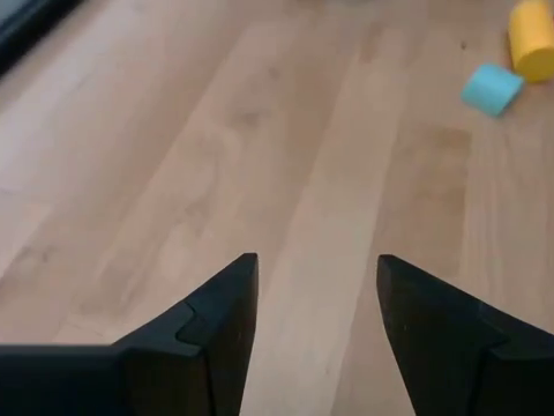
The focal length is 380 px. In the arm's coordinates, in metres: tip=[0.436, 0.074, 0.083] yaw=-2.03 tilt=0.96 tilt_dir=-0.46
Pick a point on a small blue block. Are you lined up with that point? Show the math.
Small blue block: at (492, 88)
Going straight down, the gripper lands at: (305, 351)
Offset right in the picture ≈ 0.130 m
Offset up in the picture ≈ 0.165 m
Picture right, in the arm's axes = (cos(yaw), sin(yaw)) = (cos(-2.03), sin(-2.03)) = (-0.443, -0.896)
Picture up, in the arm's axes = (-sin(yaw), cos(yaw)) = (0.896, -0.443)
Move = offset right × picture right + offset up × picture up = 0.130 × (-0.443, -0.896) + 0.165 × (0.896, -0.443) = (0.090, -0.190) m
Goal = tip + move = (0.436, 0.074) + (0.090, -0.190) = (0.526, -0.116) m
Distance to move = √(0.090² + (-0.190)²) = 0.210 m
Lined up (within 0.02 m)? 0.210 ≥ 0.02, so no
